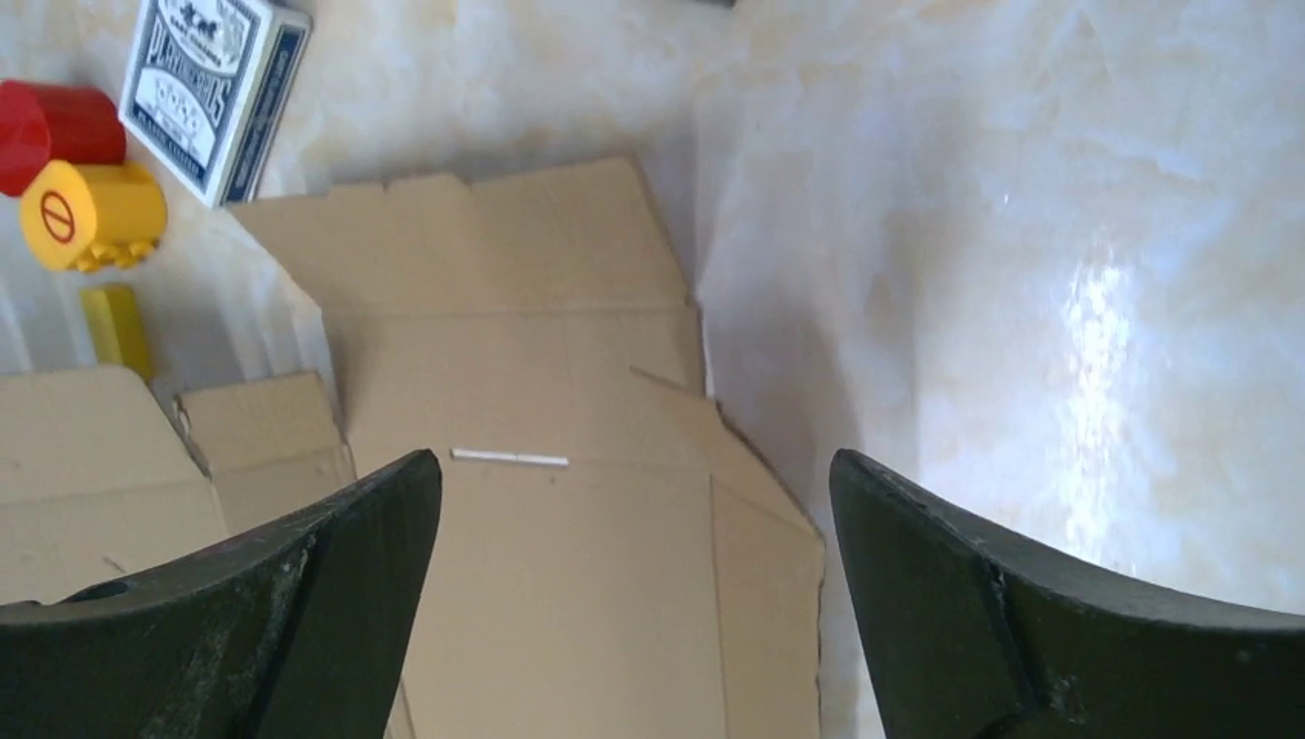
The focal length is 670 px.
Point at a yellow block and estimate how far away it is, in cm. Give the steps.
Pixel: (111, 308)
Opposite edges: (93, 341), (142, 327)
Size in the image = √((142 − 93)² + (341 − 327)²) = 51 px
Actual size ≈ 2.6 cm
Distance = focal length × actual size ÷ size in the image = 670 × 2.6 ÷ 51 = 34.2 cm
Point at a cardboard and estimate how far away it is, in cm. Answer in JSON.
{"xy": [617, 616], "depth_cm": 28.2}
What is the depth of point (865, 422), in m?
0.219
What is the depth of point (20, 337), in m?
0.402
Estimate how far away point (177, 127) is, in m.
0.277
